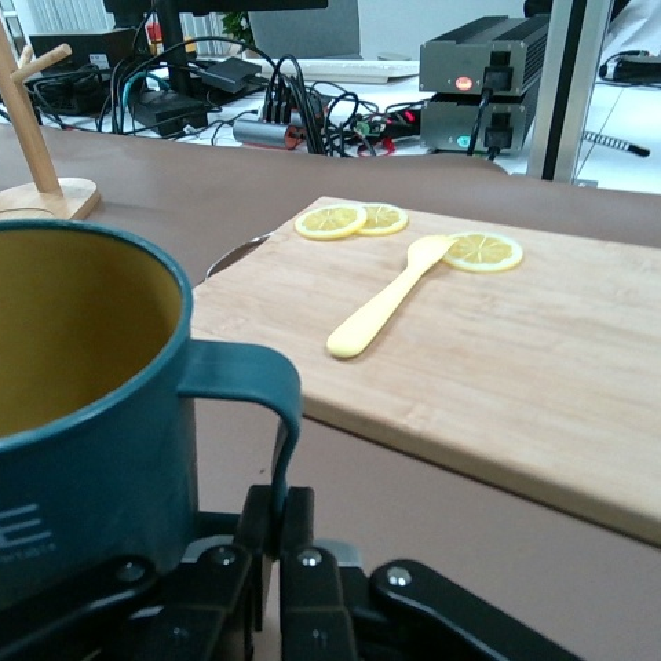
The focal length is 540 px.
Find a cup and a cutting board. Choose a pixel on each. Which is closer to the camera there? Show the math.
Cup: at (39, 368), depth ≈ 14.9 cm
Cutting board: at (577, 379), depth ≈ 27.1 cm
Comparison: 14.9 < 27.1
Closer: cup
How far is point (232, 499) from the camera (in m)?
0.25
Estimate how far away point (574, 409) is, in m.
0.25
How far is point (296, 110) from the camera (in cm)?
74.2
